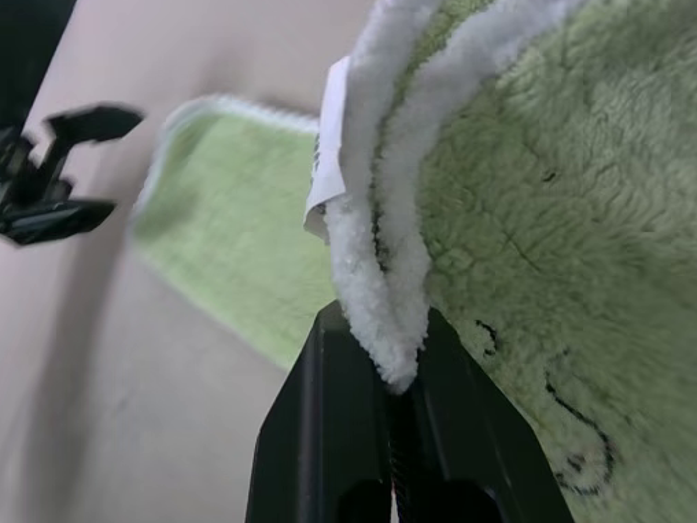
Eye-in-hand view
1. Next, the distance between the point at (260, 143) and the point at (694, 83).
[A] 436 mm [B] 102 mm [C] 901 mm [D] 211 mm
D
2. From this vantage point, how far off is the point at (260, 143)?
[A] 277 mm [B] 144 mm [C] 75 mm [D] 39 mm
A
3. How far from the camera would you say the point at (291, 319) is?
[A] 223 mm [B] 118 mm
A
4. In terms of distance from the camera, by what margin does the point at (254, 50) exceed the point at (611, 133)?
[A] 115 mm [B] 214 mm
B
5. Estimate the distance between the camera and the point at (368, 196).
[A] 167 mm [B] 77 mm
B
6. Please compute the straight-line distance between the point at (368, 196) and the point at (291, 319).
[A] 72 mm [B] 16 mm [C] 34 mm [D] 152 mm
D
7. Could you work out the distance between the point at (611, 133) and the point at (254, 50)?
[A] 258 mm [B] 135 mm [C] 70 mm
A
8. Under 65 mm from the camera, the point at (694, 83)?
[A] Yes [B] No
B
